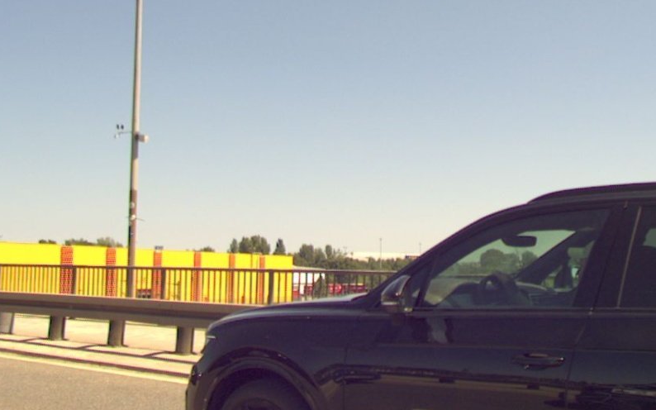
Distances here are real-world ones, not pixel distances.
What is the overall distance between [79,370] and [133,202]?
6084 mm

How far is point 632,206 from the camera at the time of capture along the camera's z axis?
3.41m

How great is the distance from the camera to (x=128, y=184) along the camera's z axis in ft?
50.2

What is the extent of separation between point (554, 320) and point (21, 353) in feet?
29.7

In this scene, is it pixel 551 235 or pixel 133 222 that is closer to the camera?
pixel 551 235

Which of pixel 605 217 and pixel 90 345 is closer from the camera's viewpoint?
pixel 605 217

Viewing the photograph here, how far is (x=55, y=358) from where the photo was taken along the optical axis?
1036 centimetres

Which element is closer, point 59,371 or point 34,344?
point 59,371

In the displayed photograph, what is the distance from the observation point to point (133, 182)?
1545 centimetres

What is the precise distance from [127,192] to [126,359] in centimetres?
578

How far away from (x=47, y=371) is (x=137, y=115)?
23.0 feet

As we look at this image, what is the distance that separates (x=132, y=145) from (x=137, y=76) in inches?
51.0

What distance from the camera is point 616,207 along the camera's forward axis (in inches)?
132

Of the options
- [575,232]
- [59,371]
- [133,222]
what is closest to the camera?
[575,232]

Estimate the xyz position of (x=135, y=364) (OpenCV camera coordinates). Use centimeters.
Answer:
(-225, 182, 960)

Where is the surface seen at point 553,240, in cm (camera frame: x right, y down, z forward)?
(97, 15, 351)

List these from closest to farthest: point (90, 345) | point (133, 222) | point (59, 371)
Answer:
point (59, 371)
point (90, 345)
point (133, 222)

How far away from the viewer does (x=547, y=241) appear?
11.8 feet

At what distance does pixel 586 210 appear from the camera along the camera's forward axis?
11.7 feet

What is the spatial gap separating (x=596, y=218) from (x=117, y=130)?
13387 millimetres

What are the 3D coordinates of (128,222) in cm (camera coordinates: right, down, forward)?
(-371, 33, 1534)

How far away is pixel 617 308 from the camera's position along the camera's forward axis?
3.17 meters

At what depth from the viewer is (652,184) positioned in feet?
10.9
